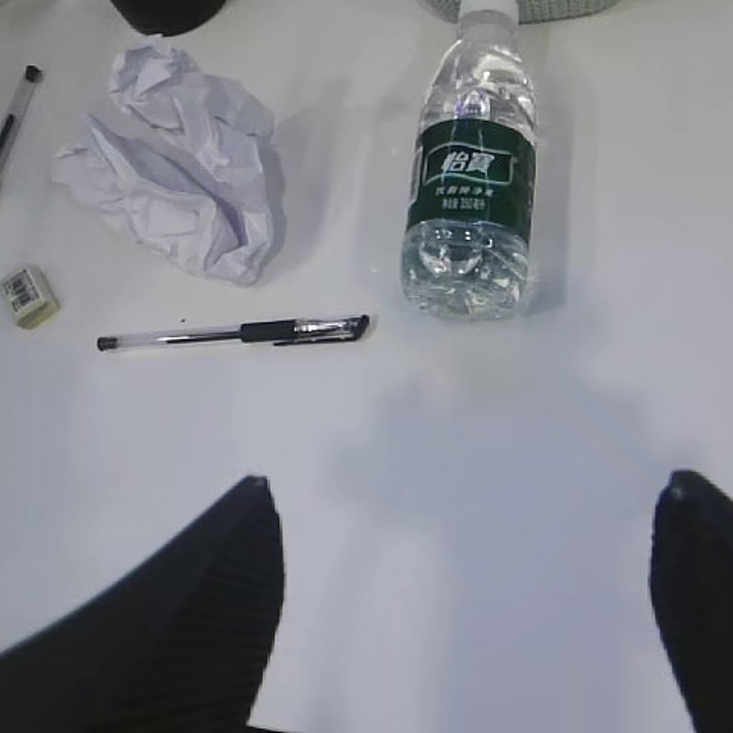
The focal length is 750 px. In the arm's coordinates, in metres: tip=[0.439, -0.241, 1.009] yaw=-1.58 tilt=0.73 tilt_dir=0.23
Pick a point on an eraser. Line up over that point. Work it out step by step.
Eraser: at (26, 295)
Where the gripper would land: (561, 532)
Gap right in the image ≈ -0.292 m
Gap up in the image ≈ 0.136 m
Image right, in the arm's axes = (cos(yaw), sin(yaw)) = (cos(-1.58), sin(-1.58)) = (-0.009, -1.000)
Image up, in the arm's axes = (-sin(yaw), cos(yaw)) = (1.000, -0.009)
Move = gap right · image right + gap up · image up = -0.292 · (-0.009, -1.000) + 0.136 · (1.000, -0.009) = (0.139, 0.291) m
Target = tip + move = (0.439, -0.241) + (0.139, 0.291) = (0.578, 0.050) m
Distance to move = √(0.139² + 0.291²) = 0.322 m
Lined up before moving (within 0.02 m)? 0.322 ≥ 0.02, so no
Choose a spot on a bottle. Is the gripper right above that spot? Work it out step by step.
Bottle: at (469, 184)
Where the gripper would land: (561, 532)
Gap right in the image ≈ -0.030 m
Gap up in the image ≈ 0.153 m
Image right, in the arm's axes = (cos(yaw), sin(yaw)) = (cos(-1.58), sin(-1.58)) = (-0.009, -1.000)
Image up, in the arm's axes = (-sin(yaw), cos(yaw)) = (1.000, -0.009)
Move = gap right · image right + gap up · image up = -0.030 · (-0.009, -1.000) + 0.153 · (1.000, -0.009) = (0.153, 0.029) m
Target = tip + move = (0.439, -0.241) + (0.153, 0.029) = (0.592, -0.212) m
Distance to move = √(0.153² + 0.029²) = 0.156 m
Lined up (within 0.02 m)? 0.156 ≥ 0.02, so no
